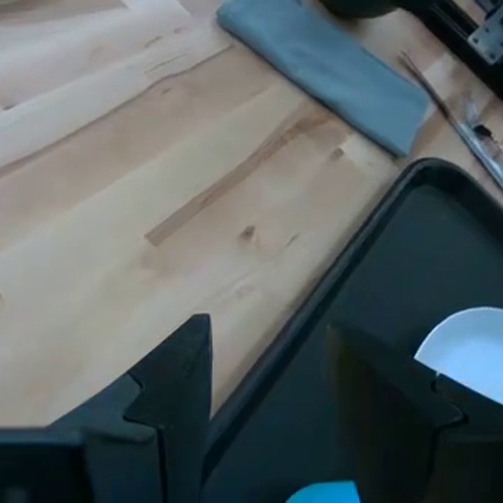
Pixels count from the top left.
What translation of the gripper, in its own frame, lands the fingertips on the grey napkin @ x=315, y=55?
82 millimetres to the right, then 93 millimetres up, then 432 millimetres forward
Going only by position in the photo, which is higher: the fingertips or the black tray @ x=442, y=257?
the black tray @ x=442, y=257
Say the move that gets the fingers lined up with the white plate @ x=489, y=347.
215 millimetres to the right, then 150 millimetres down
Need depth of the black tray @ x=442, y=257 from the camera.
427 millimetres
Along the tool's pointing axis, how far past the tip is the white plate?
241 millimetres
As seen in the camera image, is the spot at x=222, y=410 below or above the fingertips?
below
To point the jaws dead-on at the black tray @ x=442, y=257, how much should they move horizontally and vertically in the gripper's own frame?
192 millimetres to the right, then 92 millimetres down
